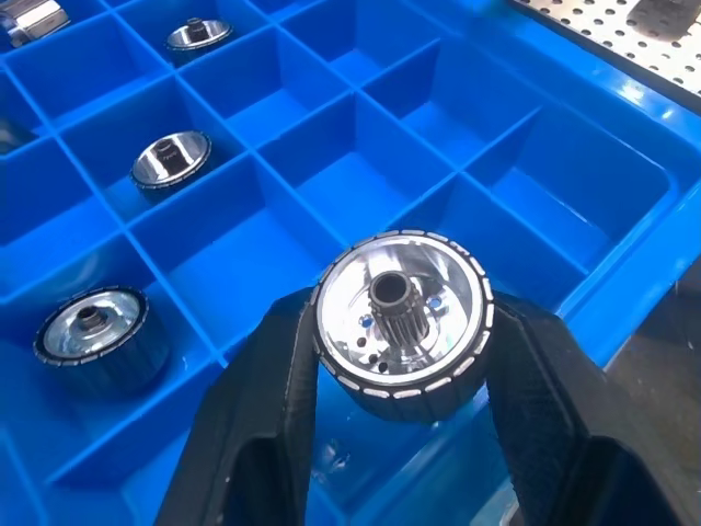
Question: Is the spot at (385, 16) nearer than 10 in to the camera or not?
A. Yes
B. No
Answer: A. Yes

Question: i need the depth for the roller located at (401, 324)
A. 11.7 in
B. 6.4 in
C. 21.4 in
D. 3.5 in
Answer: D. 3.5 in

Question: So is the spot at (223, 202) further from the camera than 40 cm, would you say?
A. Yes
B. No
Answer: B. No

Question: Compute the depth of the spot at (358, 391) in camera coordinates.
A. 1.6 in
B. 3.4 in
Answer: B. 3.4 in

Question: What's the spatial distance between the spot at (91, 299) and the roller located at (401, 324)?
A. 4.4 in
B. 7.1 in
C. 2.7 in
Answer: A. 4.4 in

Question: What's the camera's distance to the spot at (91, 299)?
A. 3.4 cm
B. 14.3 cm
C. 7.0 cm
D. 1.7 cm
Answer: B. 14.3 cm

